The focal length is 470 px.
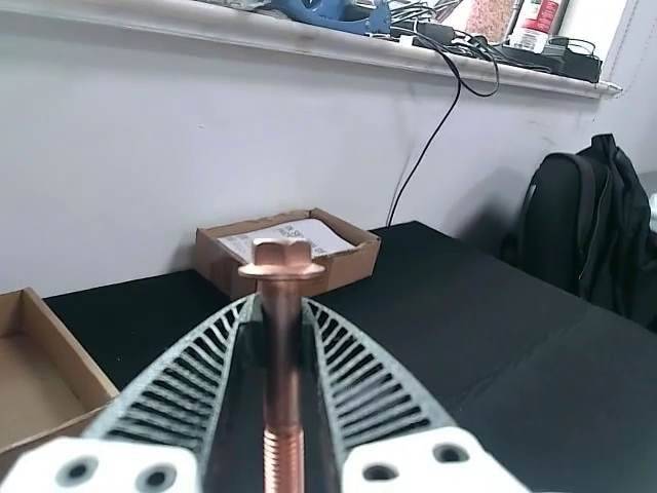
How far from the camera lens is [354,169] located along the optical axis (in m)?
0.67

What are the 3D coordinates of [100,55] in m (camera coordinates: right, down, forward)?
(-0.179, -0.149, 0.381)

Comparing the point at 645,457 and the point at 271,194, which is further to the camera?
the point at 271,194

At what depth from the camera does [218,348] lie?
0.10 meters

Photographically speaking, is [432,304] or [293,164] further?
[293,164]

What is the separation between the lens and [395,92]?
26.02 inches

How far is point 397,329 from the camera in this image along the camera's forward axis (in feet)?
1.39

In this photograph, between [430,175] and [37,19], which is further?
[430,175]

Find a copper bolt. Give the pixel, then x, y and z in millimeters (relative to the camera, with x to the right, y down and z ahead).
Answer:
(279, 354), at (-10, 29, 118)

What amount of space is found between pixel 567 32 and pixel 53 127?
3.340 feet

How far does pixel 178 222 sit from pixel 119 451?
17.44 inches

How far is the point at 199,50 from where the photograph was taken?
43.7cm

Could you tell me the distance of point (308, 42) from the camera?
51.2 cm

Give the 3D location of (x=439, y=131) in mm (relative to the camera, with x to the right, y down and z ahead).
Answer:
(200, -178, 775)

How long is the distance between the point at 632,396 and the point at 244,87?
1.508 ft

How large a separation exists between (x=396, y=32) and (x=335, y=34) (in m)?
0.14

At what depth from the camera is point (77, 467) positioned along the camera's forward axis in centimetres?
7.0

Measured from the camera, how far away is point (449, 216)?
897mm
